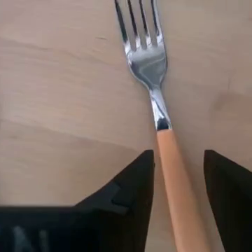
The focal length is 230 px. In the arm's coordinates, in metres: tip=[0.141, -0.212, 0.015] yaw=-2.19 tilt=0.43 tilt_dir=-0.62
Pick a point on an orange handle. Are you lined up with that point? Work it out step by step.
Orange handle: at (176, 183)
Going straight down, the gripper lands at: (178, 161)
Offset right in the image ≈ -0.001 m
Offset up in the image ≈ -0.012 m
Image right, in the arm's axes = (cos(yaw), sin(yaw)) = (cos(-2.19), sin(-2.19)) = (-0.580, -0.814)
Image up, in the arm's axes = (-sin(yaw), cos(yaw)) = (0.814, -0.580)
Move = offset right × image right + offset up × image up = -0.001 × (-0.580, -0.814) + (-0.012) × (0.814, -0.580) = (-0.009, 0.008) m
Goal = tip + move = (0.141, -0.212) + (-0.009, 0.008) = (0.132, -0.204) m
Length of the move = √((-0.009)² + 0.008²) = 0.012 m
Lined up (within 0.02 m)? 0.012 < 0.02, so yes
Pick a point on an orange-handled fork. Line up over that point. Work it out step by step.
Orange-handled fork: at (161, 126)
Going straight down, the gripper lands at: (178, 161)
Offset right in the image ≈ -0.010 m
Offset up in the image ≈ 0.020 m
Image right, in the arm's axes = (cos(yaw), sin(yaw)) = (cos(-2.19), sin(-2.19)) = (-0.580, -0.814)
Image up, in the arm's axes = (-sin(yaw), cos(yaw)) = (0.814, -0.580)
Move = offset right × image right + offset up × image up = -0.010 × (-0.580, -0.814) + 0.020 × (0.814, -0.580) = (0.022, -0.003) m
Goal = tip + move = (0.141, -0.212) + (0.022, -0.003) = (0.163, -0.215) m
Length of the move = √(0.022² + (-0.003)²) = 0.022 m
Lined up before the move (within 0.02 m)? 0.022 ≥ 0.02, so no
